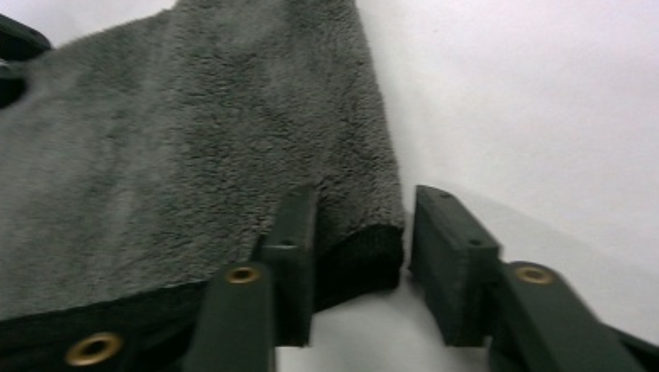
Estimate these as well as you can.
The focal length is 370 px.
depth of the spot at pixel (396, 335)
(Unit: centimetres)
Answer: 10.1
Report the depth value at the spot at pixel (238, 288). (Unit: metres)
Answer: 0.063
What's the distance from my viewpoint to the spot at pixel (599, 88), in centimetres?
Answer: 12.1
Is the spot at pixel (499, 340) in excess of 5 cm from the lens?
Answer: Yes.
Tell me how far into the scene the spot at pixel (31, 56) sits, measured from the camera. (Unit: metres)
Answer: 0.200
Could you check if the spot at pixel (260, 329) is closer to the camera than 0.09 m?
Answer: Yes.
